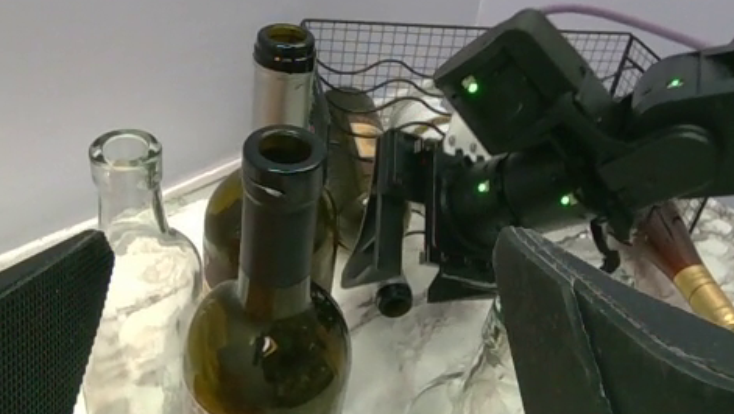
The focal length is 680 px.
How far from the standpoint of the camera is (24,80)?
1.625 ft

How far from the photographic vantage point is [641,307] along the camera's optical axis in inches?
3.97

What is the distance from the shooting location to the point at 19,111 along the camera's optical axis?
1.663 ft

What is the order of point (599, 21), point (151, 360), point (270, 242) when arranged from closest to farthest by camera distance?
point (270, 242)
point (151, 360)
point (599, 21)

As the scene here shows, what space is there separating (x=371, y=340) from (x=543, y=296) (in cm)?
43.7

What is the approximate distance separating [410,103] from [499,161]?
276 mm

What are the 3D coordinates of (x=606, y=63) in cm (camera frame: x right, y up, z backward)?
(30.0, 18.2, -84.9)

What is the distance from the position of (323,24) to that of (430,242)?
346mm

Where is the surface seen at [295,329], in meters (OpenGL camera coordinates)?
(-0.029, -0.049, -0.274)

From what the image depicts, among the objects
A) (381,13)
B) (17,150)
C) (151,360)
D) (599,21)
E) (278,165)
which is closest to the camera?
(278,165)

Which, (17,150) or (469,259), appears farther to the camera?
(17,150)

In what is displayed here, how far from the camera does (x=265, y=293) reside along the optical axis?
0.859 ft

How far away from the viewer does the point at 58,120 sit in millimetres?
537

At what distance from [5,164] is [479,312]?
41.0 cm

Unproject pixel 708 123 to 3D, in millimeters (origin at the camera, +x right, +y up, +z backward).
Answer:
(167, 41, -336)

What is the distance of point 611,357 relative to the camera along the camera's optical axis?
3.78 inches

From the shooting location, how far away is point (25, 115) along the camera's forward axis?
51.2 centimetres

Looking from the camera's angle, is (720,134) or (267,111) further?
(720,134)

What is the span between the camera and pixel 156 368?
1.078ft

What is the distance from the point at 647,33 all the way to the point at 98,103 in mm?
624

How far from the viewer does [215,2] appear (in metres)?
0.591

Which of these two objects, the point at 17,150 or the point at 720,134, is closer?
the point at 720,134

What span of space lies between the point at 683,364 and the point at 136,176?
0.241 meters
